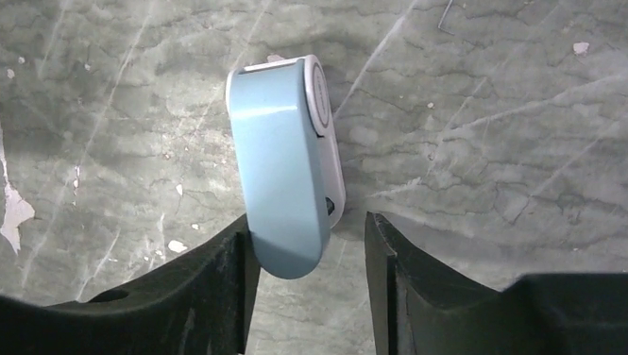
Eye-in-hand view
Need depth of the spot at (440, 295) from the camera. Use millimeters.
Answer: 71 mm.
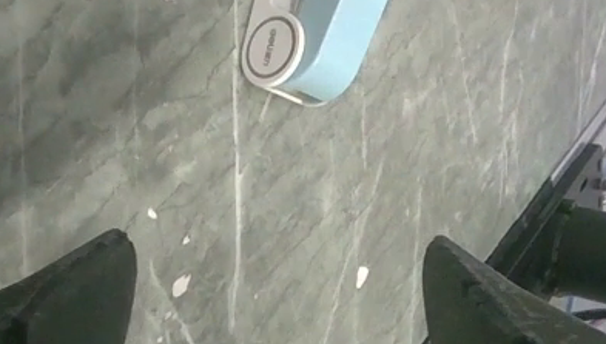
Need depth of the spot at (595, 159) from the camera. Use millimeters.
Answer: 523 mm.
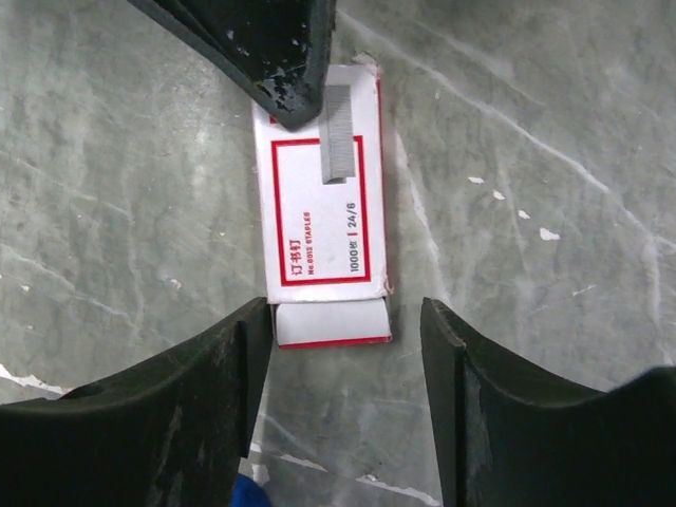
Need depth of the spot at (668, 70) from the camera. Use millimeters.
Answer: 141 mm.
